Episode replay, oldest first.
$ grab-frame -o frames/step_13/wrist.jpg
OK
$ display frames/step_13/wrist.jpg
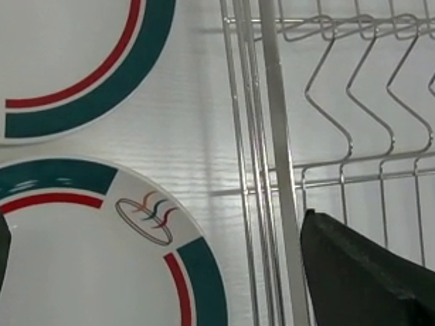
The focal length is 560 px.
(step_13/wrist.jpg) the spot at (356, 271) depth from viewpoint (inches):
4.3
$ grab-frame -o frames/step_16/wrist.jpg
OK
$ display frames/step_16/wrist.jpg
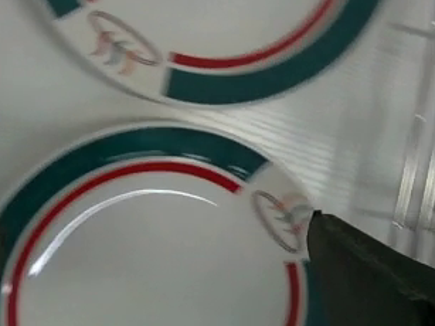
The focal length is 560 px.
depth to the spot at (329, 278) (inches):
5.2
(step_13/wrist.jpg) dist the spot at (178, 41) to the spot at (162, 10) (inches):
0.9
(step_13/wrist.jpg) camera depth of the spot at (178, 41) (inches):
14.2
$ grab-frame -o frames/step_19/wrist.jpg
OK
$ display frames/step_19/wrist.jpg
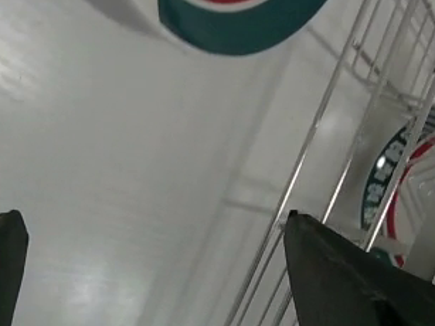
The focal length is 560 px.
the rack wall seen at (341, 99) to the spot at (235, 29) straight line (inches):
6.6
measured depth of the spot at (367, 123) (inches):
17.0
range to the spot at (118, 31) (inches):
7.9
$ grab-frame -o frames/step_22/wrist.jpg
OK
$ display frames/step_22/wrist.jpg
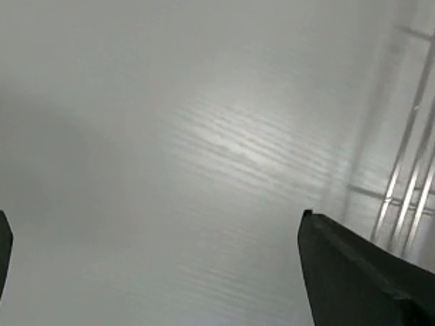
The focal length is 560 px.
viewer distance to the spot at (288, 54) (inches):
13.8
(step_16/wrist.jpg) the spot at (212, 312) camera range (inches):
12.2
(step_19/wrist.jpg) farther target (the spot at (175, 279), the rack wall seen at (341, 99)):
rack wall seen at (341, 99)
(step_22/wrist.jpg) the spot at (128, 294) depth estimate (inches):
13.5
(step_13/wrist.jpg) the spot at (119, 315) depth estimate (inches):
12.9
